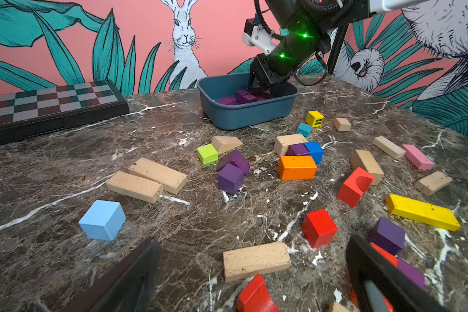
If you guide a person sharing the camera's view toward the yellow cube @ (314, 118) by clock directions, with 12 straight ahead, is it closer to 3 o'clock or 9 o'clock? 3 o'clock
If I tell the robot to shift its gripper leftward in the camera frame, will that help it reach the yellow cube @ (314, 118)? no
